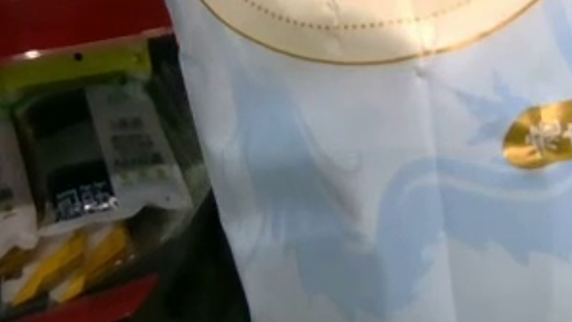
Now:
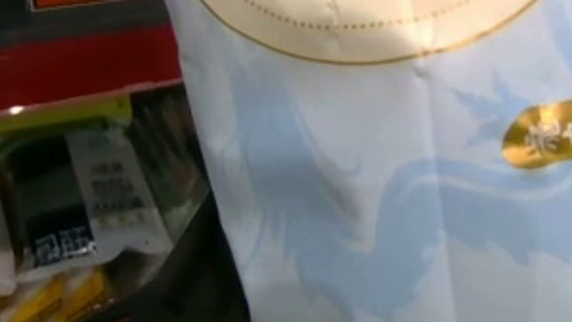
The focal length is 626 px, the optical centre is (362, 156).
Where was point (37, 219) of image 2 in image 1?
[57, 174]
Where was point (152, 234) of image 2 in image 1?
[172, 190]
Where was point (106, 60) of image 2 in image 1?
[122, 2]
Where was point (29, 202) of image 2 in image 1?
[49, 156]
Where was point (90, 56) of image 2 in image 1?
out of view
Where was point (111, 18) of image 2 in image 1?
out of view
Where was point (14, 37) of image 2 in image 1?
out of view
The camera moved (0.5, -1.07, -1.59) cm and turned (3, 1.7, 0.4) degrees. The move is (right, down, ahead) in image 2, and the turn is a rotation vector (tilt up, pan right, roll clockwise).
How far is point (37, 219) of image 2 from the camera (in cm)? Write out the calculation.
Match in image 1: (57, 174)
Lens distortion: small
Without the rotation = (57, 174) rotated by (-3, -1.7, -0.4) degrees = (33, 210)
Disparity in y = 210 - 219 = -9 px, too small to triangulate
Depth by eye ~ 63.2 cm
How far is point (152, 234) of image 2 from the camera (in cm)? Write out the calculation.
Match in image 1: (172, 190)
Lens distortion: small
Without the rotation = (172, 190) rotated by (-3, -1.7, -0.4) degrees = (151, 225)
Disparity in y = 225 - 234 = -9 px, too small to triangulate
Depth by eye ~ 65.3 cm
